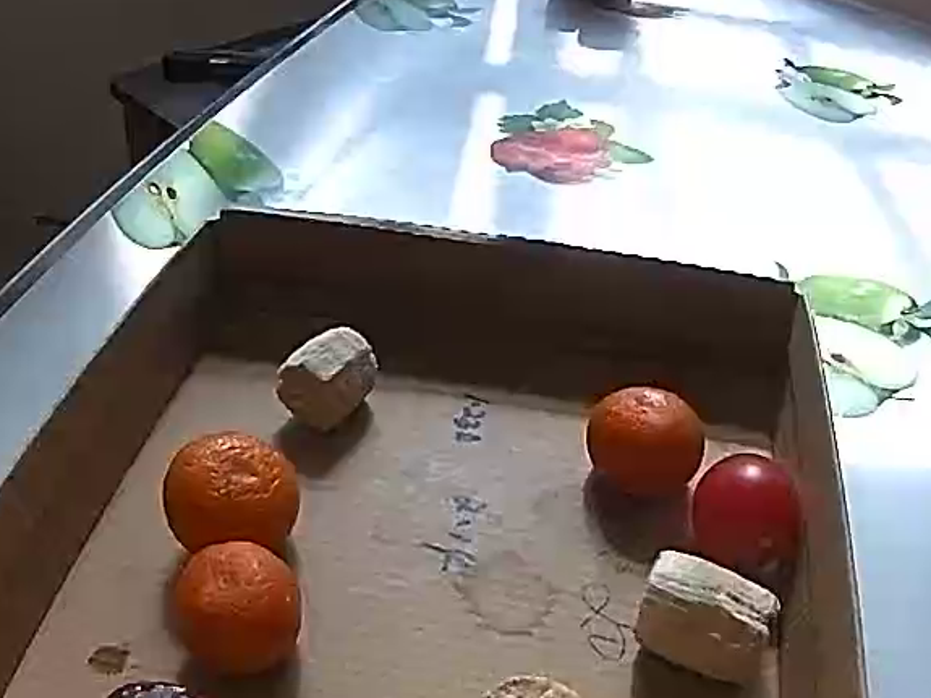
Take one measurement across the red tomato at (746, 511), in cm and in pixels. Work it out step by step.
True size ≈ 3.1 cm
Endpoints: (694, 490), (800, 533)
Size in the image = √((800 − 694)² + (533 − 490)²) = 114 px
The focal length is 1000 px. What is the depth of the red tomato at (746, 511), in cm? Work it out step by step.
Depth = focal length × true size / size in the image = 1000 × 3.1 / 114 = 27.2 cm
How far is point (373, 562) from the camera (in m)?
0.261
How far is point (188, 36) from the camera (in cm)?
142.3
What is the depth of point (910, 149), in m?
0.498
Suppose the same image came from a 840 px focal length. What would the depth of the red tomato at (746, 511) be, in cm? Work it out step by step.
Depth = focal length × true size / size in the image = 840 × 3.1 / 114 = 22.8 cm
